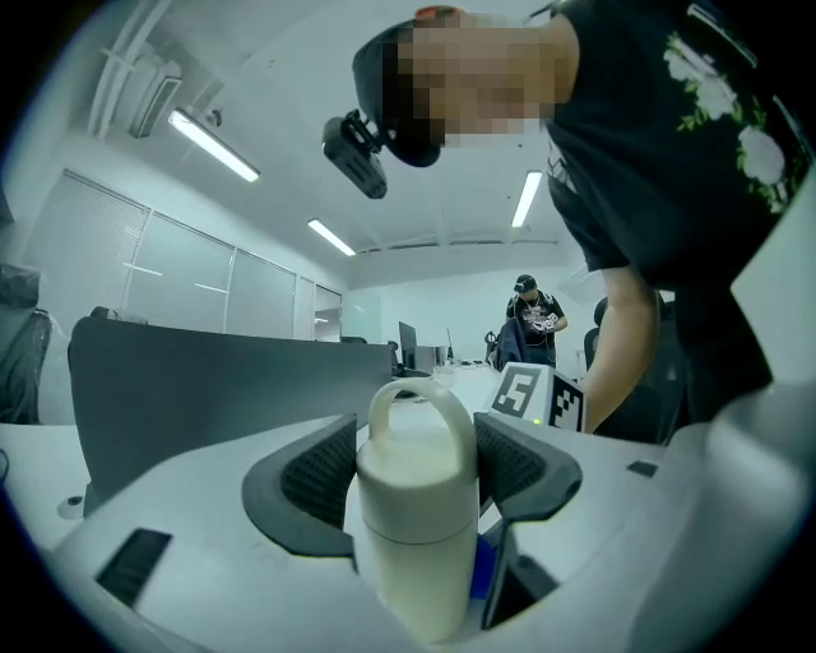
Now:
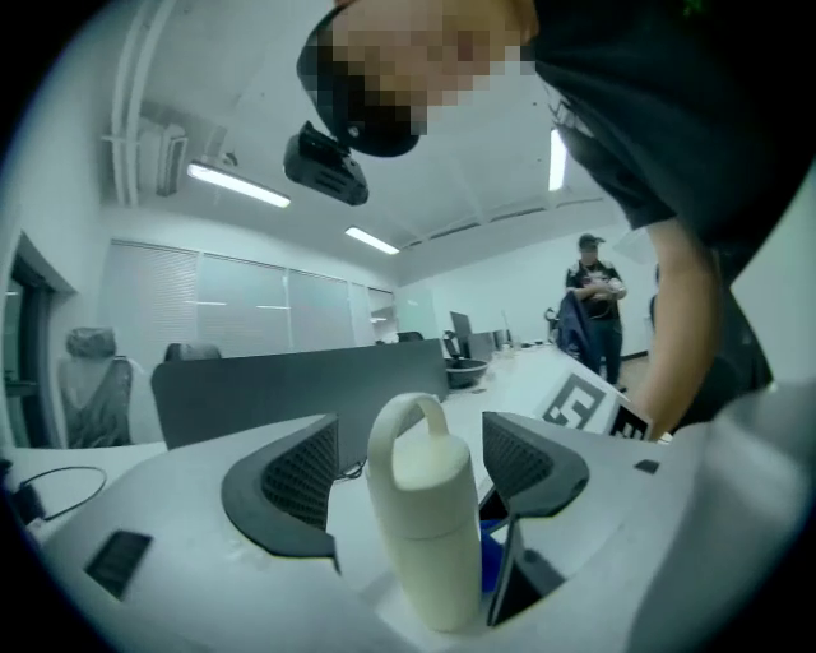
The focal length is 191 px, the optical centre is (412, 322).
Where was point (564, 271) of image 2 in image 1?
[507, 301]
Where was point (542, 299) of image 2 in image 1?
[484, 323]
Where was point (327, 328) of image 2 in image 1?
[267, 320]
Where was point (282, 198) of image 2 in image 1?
[252, 172]
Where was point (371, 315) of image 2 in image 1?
[314, 314]
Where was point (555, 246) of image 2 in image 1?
[505, 277]
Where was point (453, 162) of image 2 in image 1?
[428, 181]
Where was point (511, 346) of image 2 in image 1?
[452, 362]
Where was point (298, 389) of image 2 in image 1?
[241, 377]
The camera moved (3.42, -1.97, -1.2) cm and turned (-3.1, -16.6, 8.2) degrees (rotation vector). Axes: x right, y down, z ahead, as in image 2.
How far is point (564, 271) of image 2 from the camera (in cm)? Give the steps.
Match in image 1: (507, 301)
Lens distortion: too large to triangulate
Estimated depth: about 301.4 cm
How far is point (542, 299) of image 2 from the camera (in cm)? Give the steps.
Match in image 1: (484, 323)
Lens distortion: too large to triangulate
Estimated depth: about 322.3 cm
